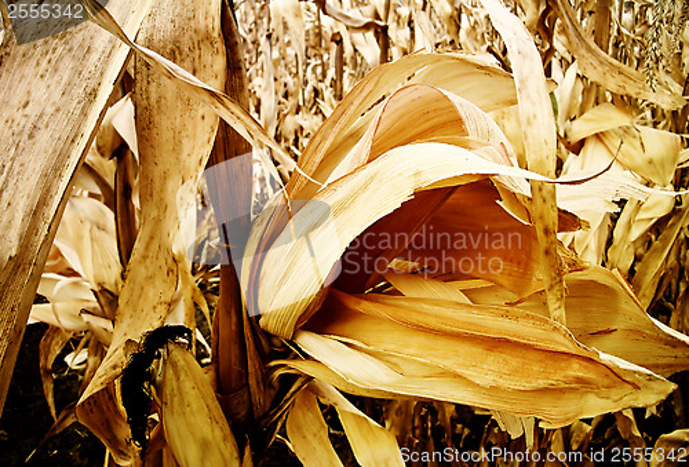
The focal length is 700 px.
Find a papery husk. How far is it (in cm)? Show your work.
Position in the image: (474, 357)
Endpoints: (298, 332), (667, 393)
Size in the image = sqrt((667 - 298)^2 + (393 - 332)^2) = 374 px
Real size: about 21.0 cm
Depth = focal length * real size / size in the image = 700 * 21.0 / 374 = 39.3 cm
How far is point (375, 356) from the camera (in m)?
0.411
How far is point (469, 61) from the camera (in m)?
0.462
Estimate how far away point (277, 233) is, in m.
0.438
